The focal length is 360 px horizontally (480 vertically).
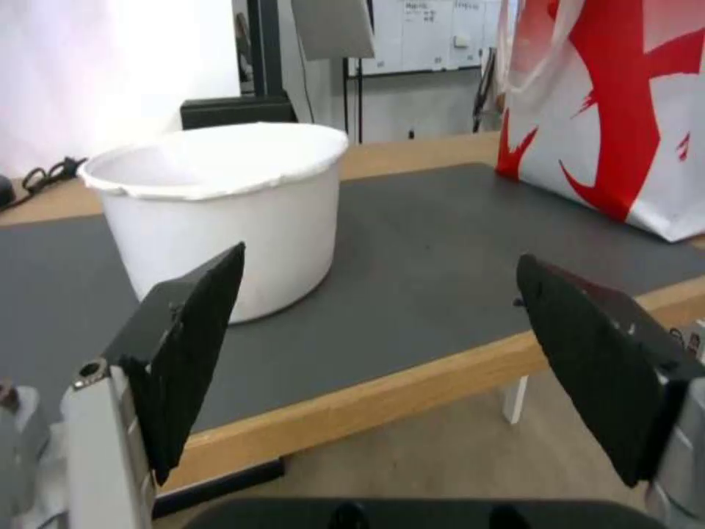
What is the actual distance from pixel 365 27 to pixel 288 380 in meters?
1.779

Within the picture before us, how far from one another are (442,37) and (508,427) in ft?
8.478

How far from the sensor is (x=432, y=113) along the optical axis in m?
3.362

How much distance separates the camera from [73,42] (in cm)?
67.2

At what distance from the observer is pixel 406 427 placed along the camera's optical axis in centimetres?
123.1

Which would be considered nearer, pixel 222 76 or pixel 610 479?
pixel 222 76

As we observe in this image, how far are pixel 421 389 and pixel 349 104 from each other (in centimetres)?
290.8

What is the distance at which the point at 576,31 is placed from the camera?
1.308ft

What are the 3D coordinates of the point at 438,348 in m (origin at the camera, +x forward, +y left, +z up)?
(0.269, -0.066, -0.048)

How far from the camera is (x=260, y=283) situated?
11.24 inches

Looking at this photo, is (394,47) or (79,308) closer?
(79,308)

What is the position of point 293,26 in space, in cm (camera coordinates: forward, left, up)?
(277.2, 45.9, 139.3)

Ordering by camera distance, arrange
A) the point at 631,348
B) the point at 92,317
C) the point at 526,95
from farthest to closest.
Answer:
the point at 526,95
the point at 92,317
the point at 631,348

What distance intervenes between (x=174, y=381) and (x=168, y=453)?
0.51 inches

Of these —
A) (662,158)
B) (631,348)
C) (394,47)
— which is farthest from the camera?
(394,47)

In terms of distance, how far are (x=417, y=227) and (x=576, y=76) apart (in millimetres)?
226

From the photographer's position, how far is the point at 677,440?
2.74 inches

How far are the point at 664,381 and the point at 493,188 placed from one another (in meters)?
0.529

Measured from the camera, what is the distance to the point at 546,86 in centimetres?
45.2

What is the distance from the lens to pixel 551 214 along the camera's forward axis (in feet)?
1.519

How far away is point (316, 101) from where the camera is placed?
302.5 cm

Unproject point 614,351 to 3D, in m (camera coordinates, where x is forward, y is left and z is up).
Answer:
(0.083, -0.062, -0.015)

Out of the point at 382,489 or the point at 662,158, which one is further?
the point at 382,489
